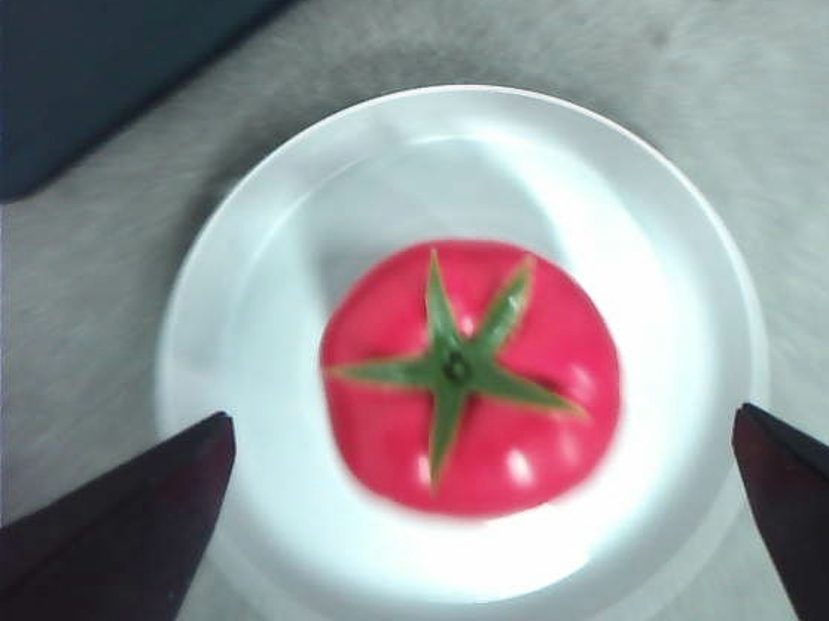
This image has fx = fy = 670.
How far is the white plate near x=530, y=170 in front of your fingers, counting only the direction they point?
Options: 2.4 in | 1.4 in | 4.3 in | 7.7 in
4.3 in
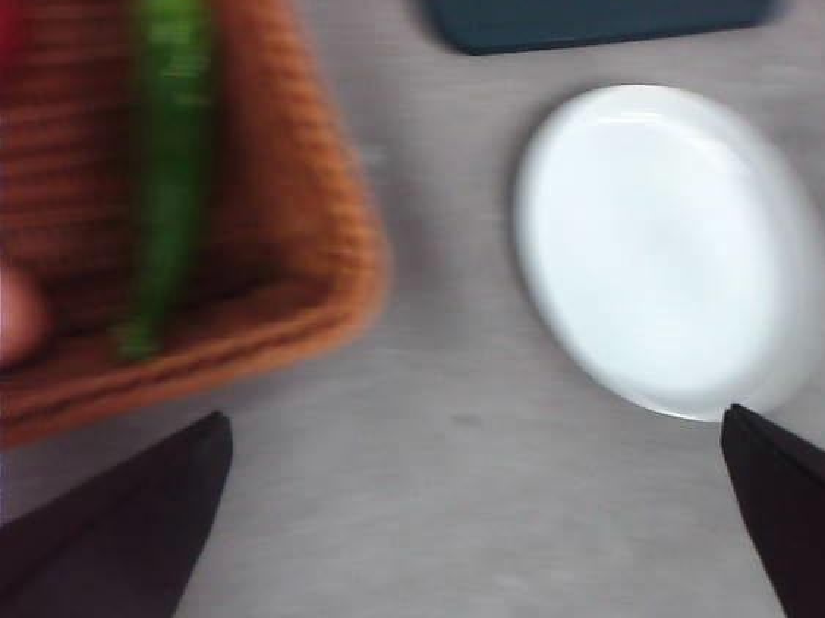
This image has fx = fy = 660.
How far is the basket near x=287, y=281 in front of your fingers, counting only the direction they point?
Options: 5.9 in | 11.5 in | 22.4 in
5.9 in
